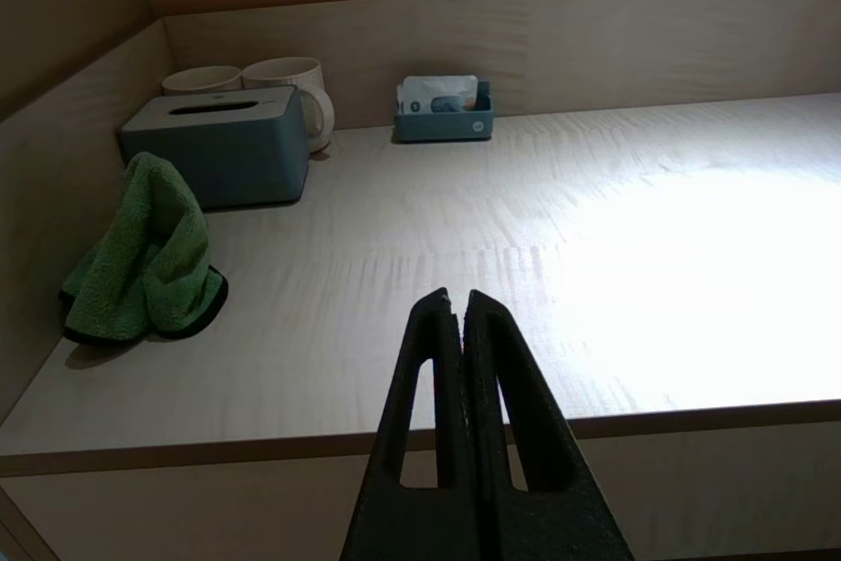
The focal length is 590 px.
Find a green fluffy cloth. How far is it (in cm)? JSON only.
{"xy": [144, 285], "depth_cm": 43.6}
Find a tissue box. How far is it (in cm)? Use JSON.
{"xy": [226, 134], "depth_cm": 55.0}
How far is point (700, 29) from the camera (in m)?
0.70
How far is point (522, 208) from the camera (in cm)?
56.3
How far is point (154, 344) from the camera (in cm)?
44.2
